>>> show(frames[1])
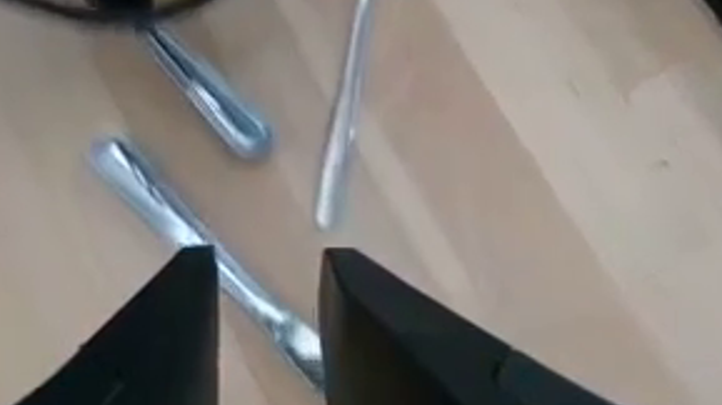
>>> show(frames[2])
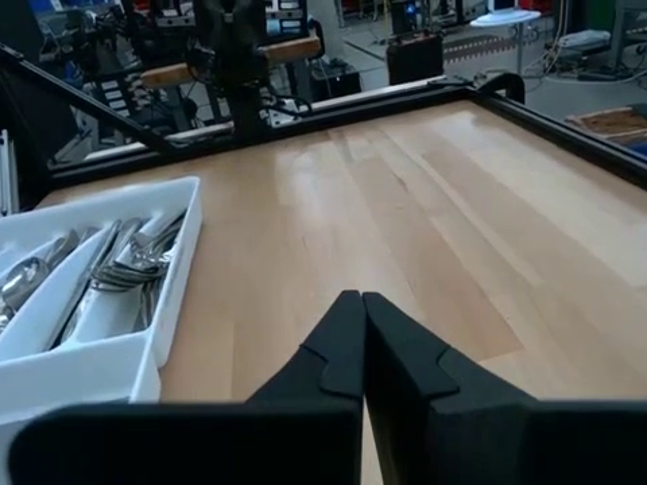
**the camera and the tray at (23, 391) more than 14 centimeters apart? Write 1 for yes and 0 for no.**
1

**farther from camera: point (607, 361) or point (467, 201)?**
point (467, 201)

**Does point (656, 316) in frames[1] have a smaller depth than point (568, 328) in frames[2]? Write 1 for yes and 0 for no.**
0

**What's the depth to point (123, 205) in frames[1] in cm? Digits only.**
33.1

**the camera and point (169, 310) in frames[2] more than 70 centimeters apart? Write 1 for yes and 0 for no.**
0

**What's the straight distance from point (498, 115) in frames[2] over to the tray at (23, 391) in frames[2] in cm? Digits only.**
64.1

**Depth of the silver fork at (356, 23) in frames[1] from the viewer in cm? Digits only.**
35.7

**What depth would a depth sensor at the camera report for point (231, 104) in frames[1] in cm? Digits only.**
34.4

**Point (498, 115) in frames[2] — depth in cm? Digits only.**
64.0

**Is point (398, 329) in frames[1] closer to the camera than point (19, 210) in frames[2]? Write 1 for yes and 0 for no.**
1

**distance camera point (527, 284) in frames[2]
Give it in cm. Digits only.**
32.0

